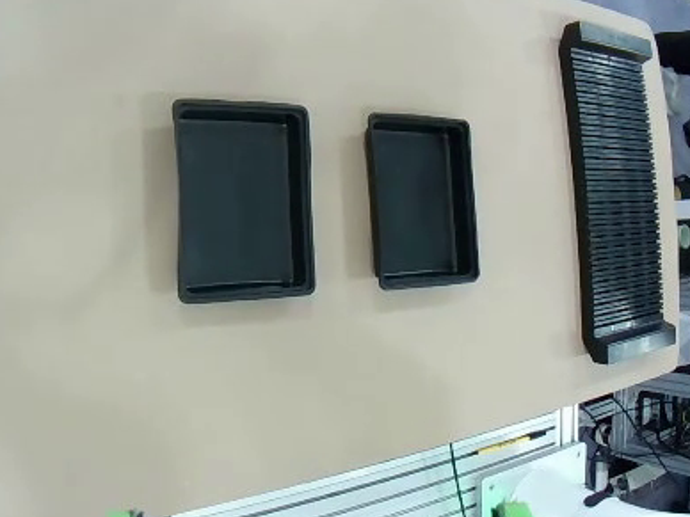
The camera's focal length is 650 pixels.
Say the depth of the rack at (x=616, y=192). The depth is 884 millimeters.
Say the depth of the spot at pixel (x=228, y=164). The depth is 626 millimeters.
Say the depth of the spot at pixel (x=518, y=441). The depth is 996 millimeters.
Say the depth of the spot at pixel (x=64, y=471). The depth is 542 millimeters.
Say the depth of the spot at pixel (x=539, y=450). The depth is 1021 millimeters.
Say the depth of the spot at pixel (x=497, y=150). The depth is 794 millimeters.
